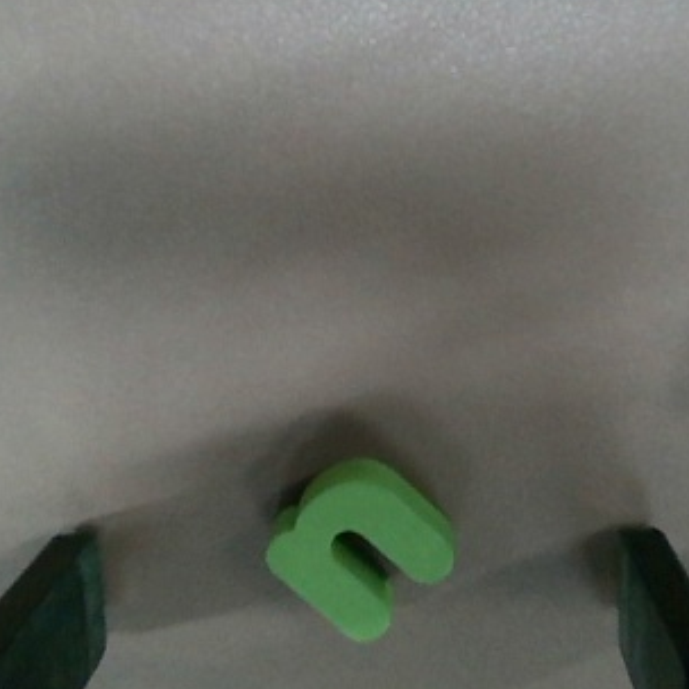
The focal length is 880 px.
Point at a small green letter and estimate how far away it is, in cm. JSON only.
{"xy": [361, 497], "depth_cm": 13.4}
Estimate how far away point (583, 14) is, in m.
0.128
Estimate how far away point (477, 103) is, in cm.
13.0
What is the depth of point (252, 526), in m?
0.143
